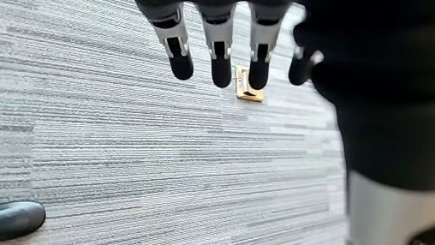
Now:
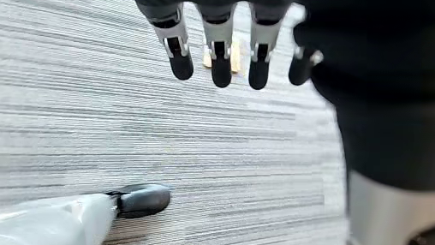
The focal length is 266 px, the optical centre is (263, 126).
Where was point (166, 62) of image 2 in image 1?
[214, 97]
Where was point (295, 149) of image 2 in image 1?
[308, 166]
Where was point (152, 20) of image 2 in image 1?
on the gripper
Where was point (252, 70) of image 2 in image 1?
on the gripper
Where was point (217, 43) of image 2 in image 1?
on the gripper
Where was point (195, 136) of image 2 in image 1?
[237, 159]
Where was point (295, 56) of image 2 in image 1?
on the gripper
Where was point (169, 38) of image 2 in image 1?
on the gripper
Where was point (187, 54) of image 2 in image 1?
on the gripper
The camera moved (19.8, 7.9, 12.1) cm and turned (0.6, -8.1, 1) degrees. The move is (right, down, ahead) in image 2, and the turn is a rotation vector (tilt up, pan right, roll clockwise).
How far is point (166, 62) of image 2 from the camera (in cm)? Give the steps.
In image 1: (214, 97)
Lens distortion: small
Without the rotation = (214, 97) rotated by (-0.6, 8.1, -1) degrees = (252, 101)
Shift in x = 252 − 166 = 86 px
Pixels from centre = 252 − 263 = -11 px
Depth = (focal length × move right − pixels from centre × move ahead) ÷ shift = (266 × 19.8 − (-11) × 12.1) ÷ 86 = (5266.8 − (-133.1)) ÷ 86 = 5399.9 ÷ 86 = 62.8 cm
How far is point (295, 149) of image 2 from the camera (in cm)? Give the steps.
In image 1: (308, 166)
Lens distortion: small
Without the rotation = (308, 166) rotated by (-0.6, 8.1, -1) degrees = (349, 169)
Shift in x = 349 − 295 = 54 px
Pixels from centre = 349 − 263 = 86 px
Depth = (focal length × move right − pixels from centre × move ahead) ÷ shift = (266 × 19.8 − 86 × 12.1) ÷ 54 = (5266.8 − 1040.6) ÷ 54 = 4226.2 ÷ 54 = 78.3 cm
